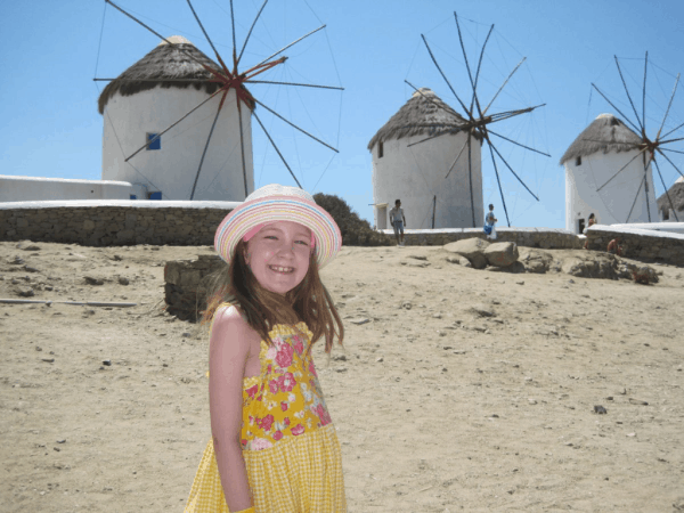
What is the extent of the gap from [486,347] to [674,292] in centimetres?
561

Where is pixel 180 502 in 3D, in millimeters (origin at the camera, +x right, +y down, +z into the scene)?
(-855, 1301, 3154)

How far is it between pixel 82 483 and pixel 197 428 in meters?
1.02

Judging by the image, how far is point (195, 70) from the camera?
16.3 meters

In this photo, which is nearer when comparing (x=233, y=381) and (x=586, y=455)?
(x=233, y=381)

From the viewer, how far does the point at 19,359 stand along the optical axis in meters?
5.25

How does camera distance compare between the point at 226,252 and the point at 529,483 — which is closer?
the point at 226,252

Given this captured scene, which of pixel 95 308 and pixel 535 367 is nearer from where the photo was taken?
pixel 535 367

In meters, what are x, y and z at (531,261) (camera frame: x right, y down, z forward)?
(3.58, 0.10, 11.24)

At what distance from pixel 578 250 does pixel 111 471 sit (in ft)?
41.7

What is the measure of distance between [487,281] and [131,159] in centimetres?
1096

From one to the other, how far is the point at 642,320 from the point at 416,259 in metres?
3.98

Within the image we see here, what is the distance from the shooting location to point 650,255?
14.4 meters

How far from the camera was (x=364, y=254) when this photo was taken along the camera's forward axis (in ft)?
37.7

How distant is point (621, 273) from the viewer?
11484 mm

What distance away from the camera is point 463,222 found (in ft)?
66.1

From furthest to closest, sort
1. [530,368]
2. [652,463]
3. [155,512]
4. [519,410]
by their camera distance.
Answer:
[530,368]
[519,410]
[652,463]
[155,512]

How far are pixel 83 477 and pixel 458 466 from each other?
2216mm

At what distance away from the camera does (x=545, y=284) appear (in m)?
9.88

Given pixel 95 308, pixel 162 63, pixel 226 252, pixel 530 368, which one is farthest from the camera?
pixel 162 63

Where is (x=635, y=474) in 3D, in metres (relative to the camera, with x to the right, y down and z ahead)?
(1.76, 1.31, 3.56)

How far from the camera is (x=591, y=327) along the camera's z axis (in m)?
7.56

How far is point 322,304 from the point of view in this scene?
181 centimetres
